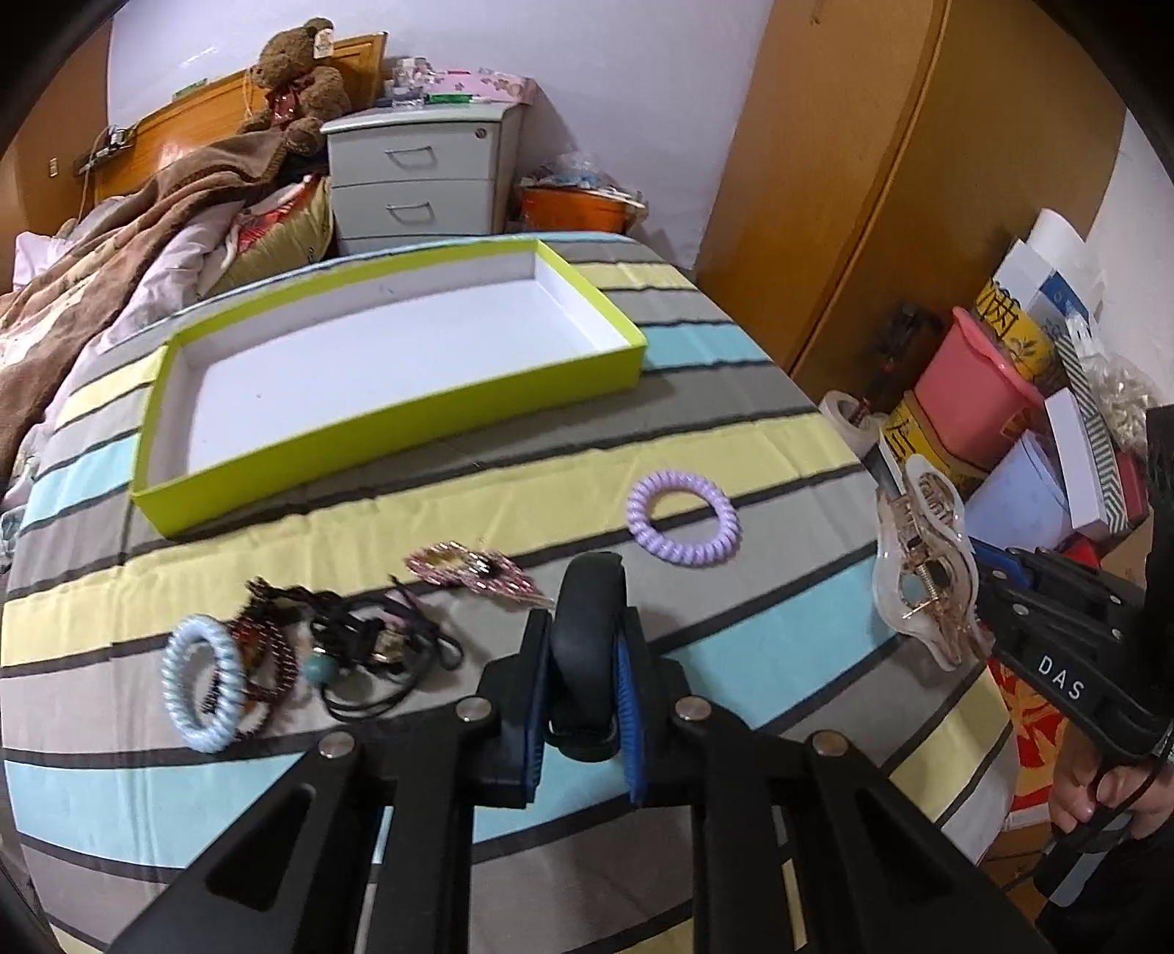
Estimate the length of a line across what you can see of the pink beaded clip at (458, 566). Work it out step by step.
True size ≈ 5.3 cm
Endpoints: (409, 554), (536, 585)
Size in pixels = sqrt((536 - 409)^2 + (585 - 554)^2) = 131 px
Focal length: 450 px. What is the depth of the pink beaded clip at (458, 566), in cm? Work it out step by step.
Distance = focal length * true size / size in pixels = 450 * 5.3 / 131 = 18.2 cm
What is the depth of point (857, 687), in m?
0.17
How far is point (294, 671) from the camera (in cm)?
13.8
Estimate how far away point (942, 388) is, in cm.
60.2
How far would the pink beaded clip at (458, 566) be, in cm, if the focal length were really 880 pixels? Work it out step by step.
Distance = focal length * true size / size in pixels = 880 * 5.3 / 131 = 35.6 cm
